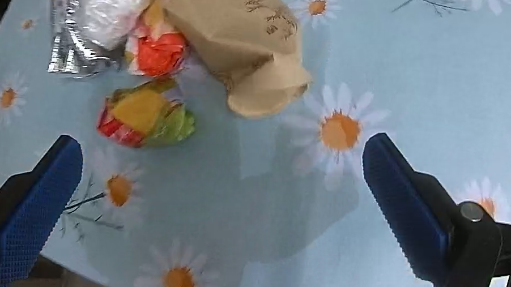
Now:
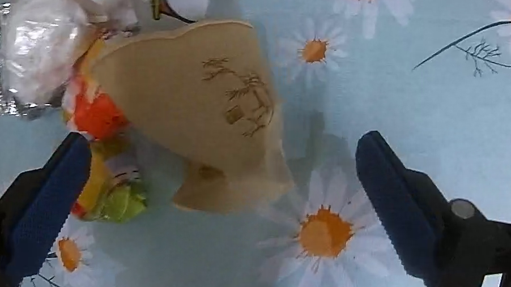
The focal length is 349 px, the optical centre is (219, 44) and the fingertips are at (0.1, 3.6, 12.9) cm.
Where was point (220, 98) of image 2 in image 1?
[260, 20]
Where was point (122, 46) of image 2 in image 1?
out of view
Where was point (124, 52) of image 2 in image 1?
out of view
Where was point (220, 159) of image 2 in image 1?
[265, 55]
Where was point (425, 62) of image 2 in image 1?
[398, 9]
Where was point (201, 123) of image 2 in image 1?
[249, 35]
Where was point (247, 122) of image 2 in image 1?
[281, 32]
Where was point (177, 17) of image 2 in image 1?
out of view
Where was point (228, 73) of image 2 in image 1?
[263, 7]
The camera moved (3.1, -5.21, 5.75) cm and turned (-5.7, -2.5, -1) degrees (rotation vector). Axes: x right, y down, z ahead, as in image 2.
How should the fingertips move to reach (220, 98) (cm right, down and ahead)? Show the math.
Same point in image 1: (260, 20)
Lens distortion: small
Without the rotation = (260, 20) rotated by (5.7, 2.5, 1) degrees = (277, -15)
Parallax in y = -15 - 98 = -113 px
Pixels from centre = -15 - 44 = -59 px
Depth = (focal length · move down - pixels from centre · move ahead) / parallax = (349 · (-5.21) - (-59) · 5.75) / (-113) = (-1818.29 - (-339.25)) / (-113) = -1479.04 / (-113) = 13.1 cm
Right of the camera = (x - centre x) · depth / focal length = (220 - 219) · 13.1 / 349 = 0.0 cm
Down from the camera = (y - centre y) · depth / focal length = (98 - 44) · 13.1 / 349 = 2.0 cm
From the fingertips = (right, down, depth) - fingertips = (0.0, 2.0, 13.1) - (0.1, 3.6, 12.9) = (-0.1, -1.6, 0.2) cm
If I closed now, would that point be between the fingertips? maybe
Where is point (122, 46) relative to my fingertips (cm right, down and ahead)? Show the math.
Same point in image 1: out of view, so can't triangulate
Estimated depth ≈ 13.7 cm
Right of the camera = (x - centre x) · depth / focal length = (122 - 219) · 13.7 / 349 = -3.8 cm
Down from the camera = (y - centre y) · depth / focal length = (46 - 44) · 13.7 / 349 = 0.1 cm
From the fingertips = (right, down, depth) - fingertips = (-3.8, 0.1, 13.7) - (0.1, 3.6, 12.9) = (-3.9, -3.5, 0.8) cm
If I closed now, would that point be between the fingertips? no
